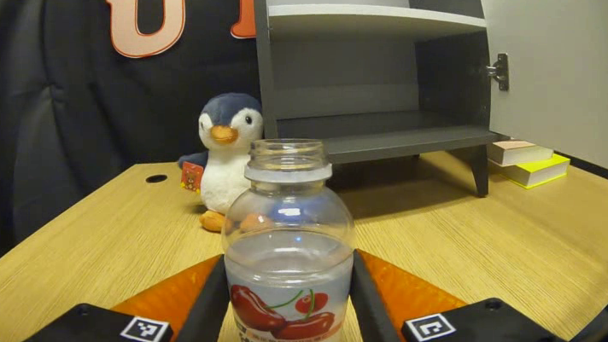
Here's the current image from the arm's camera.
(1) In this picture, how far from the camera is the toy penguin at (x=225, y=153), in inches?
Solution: 14.8 inches.
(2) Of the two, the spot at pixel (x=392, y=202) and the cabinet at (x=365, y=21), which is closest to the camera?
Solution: The cabinet at (x=365, y=21).
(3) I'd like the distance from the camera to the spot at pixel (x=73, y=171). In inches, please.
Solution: 27.7 inches.
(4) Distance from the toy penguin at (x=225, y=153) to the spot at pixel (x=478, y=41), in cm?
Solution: 45.8 centimetres.
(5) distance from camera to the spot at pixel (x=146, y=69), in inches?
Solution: 26.5 inches.
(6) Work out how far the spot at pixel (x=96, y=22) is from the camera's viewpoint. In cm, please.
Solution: 58.6 centimetres.
